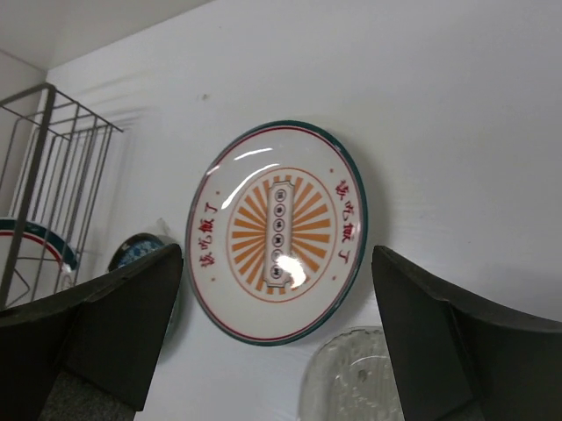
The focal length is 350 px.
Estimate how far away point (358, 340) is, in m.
0.25
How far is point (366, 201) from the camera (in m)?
0.26
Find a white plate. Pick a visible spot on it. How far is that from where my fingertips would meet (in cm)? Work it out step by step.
Where the fingertips would meet: pixel (275, 252), depth ~ 14.9 cm
White plate: pixel (276, 236), depth ~ 31.7 cm
Ahead = object depth - fingertip depth = 31.7 - 14.9 = 16.8 cm
Right of the fingertips ~ -0.6 cm
Down from the fingertips ~ 0.7 cm
Straight-line distance = sqrt(ahead**2 + right**2 + down**2) = sqrt(16.8**2 + (-0.6)**2 + 0.7**2) = 16.8 cm
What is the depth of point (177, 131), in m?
0.45
